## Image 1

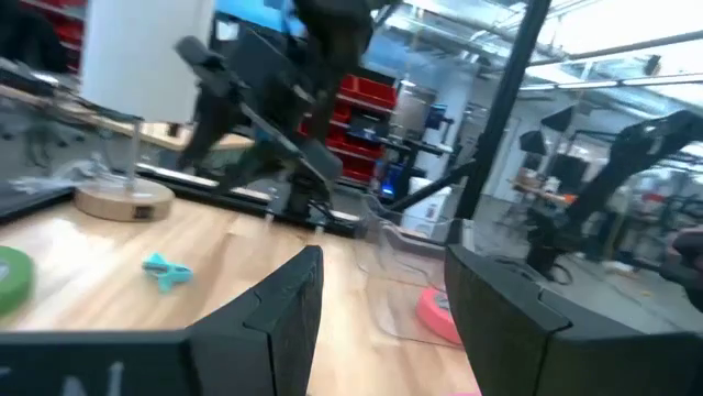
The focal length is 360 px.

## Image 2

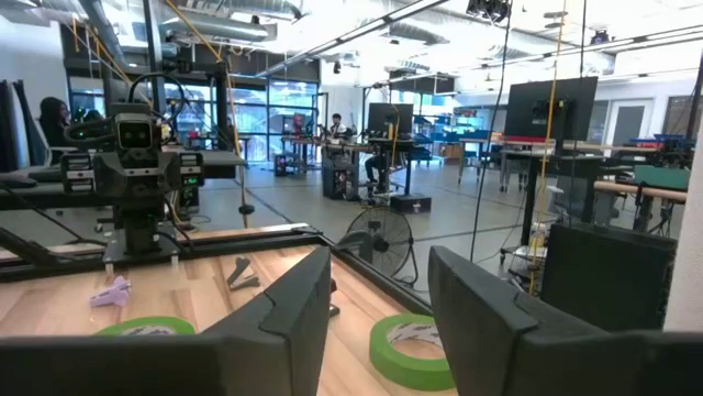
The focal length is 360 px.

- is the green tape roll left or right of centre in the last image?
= left
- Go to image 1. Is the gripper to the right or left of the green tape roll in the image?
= right
